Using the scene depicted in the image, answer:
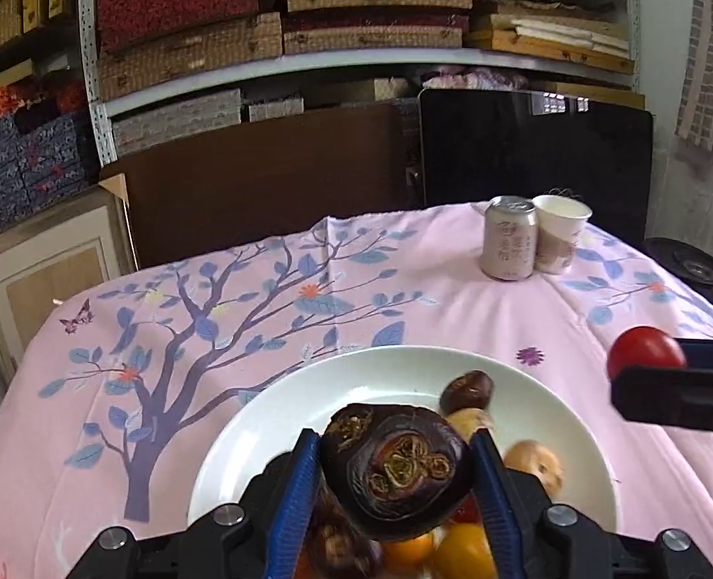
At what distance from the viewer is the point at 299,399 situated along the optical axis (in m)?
0.28

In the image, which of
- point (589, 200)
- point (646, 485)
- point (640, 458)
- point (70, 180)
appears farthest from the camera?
point (589, 200)

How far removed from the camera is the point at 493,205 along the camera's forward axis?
1.423 ft

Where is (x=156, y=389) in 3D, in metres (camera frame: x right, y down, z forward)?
(-0.194, 0.089, 0.341)

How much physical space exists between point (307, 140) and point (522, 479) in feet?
3.66

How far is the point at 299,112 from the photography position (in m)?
1.05

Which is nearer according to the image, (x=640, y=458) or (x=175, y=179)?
(x=640, y=458)

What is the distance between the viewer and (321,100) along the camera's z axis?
3.775 feet

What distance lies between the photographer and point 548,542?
6.2 cm

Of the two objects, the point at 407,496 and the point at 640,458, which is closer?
the point at 407,496

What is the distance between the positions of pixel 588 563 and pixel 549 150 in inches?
51.84

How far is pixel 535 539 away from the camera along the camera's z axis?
0.06 meters

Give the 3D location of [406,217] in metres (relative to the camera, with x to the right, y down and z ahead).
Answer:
(0.077, -0.115, 0.626)

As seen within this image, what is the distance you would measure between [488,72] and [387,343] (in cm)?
119.1

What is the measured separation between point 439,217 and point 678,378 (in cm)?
54.8

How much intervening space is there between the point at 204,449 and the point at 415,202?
1.05 meters

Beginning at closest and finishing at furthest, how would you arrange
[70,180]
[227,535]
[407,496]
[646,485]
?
1. [227,535]
2. [407,496]
3. [646,485]
4. [70,180]

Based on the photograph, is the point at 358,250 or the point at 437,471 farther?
the point at 358,250

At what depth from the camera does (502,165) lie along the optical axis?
1122 millimetres

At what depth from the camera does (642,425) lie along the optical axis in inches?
9.63

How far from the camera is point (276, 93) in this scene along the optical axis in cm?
112.9

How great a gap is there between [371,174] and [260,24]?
563 mm

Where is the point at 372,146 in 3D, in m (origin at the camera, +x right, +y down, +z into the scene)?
(0.040, -0.420, 1.118)
